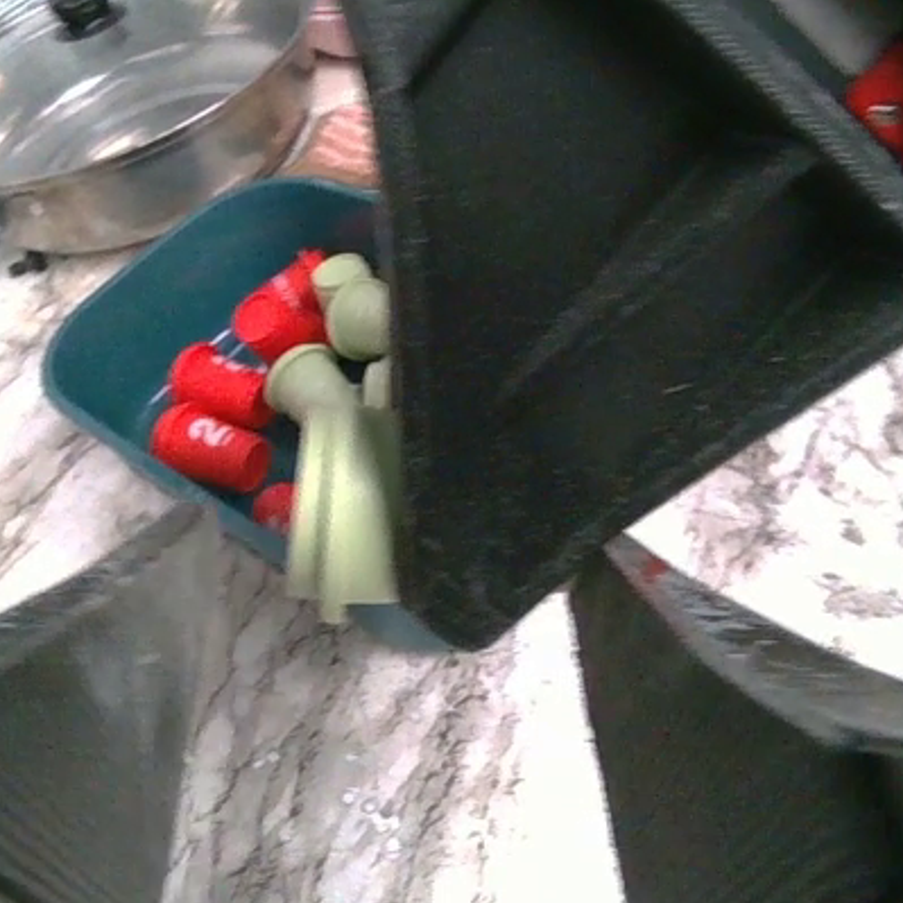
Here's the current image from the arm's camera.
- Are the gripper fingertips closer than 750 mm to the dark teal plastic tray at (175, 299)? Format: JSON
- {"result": true}
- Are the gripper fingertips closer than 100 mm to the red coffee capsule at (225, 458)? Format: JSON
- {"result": false}
